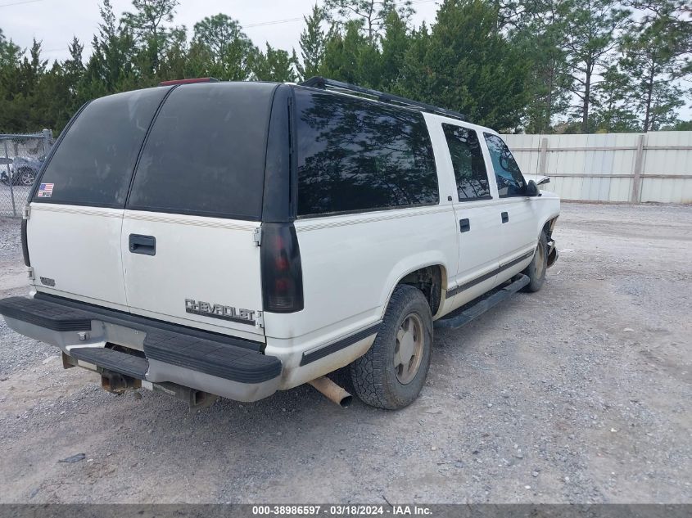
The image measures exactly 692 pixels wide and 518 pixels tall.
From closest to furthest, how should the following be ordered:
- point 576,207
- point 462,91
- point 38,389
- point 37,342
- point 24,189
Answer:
point 38,389
point 37,342
point 24,189
point 576,207
point 462,91

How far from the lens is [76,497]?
8.75ft

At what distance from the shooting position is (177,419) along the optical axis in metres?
3.43

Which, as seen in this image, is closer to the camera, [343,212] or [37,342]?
[343,212]

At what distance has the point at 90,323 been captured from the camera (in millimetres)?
3023

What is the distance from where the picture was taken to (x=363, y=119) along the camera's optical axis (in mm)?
3211

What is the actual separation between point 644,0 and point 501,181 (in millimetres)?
23999

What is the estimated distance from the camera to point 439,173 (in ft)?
12.7

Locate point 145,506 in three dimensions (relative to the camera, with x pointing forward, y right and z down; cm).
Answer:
(259, -99, 122)

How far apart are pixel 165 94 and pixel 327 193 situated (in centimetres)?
118

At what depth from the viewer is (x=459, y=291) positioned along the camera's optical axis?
4.15 meters

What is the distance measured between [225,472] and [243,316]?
0.95m

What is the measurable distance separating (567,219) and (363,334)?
496 inches

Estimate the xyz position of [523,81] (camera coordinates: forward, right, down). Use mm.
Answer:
(23000, 7766, -7766)

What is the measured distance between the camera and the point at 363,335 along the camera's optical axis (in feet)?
9.90

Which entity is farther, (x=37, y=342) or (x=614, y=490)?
(x=37, y=342)

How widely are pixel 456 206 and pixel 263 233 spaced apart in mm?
1989

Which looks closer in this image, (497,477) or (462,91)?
(497,477)

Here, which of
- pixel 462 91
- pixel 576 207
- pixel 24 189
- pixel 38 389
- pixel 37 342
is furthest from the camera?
pixel 462 91

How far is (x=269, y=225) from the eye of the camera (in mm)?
2477

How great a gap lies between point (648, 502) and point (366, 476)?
142 centimetres

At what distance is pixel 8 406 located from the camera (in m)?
3.58

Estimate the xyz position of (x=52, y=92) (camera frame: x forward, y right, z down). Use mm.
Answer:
(26375, -14691, -8331)
